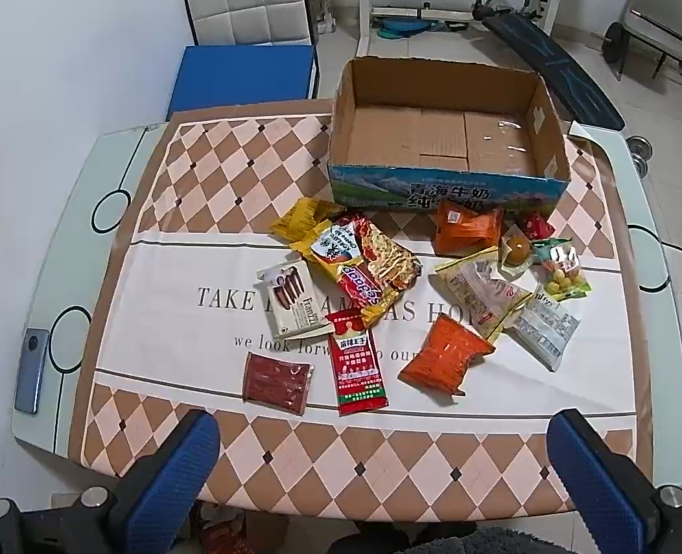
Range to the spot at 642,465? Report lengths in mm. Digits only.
405
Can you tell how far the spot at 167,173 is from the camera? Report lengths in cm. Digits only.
71.0
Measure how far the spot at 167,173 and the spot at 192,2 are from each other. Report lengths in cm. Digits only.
73.3
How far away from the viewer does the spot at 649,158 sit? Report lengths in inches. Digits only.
53.6
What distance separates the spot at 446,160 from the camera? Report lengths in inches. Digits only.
25.3
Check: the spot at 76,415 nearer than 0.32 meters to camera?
no
